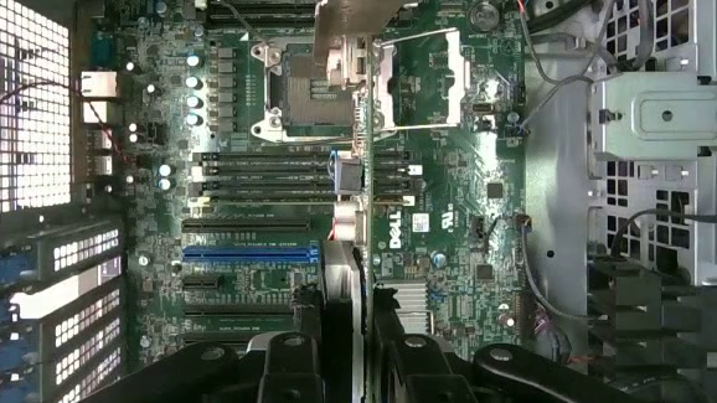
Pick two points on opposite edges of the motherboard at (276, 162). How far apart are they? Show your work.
Physical size ≈ 28.0 cm
Opposite edges: (125, 166), (523, 156)
Size in pixels = sqrt((523 - 125)^2 + (166 - 156)^2) = 398 px
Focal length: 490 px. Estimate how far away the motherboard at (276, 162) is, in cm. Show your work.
Depth = focal length * physical size / size in pixels = 490 * 28.0 / 398 = 34.5 cm
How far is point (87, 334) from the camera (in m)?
0.287
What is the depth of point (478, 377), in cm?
10.0
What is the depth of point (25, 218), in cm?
25.6
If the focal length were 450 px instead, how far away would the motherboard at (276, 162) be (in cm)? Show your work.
Depth = focal length * physical size / size in pixels = 450 * 28.0 / 398 = 31.7 cm
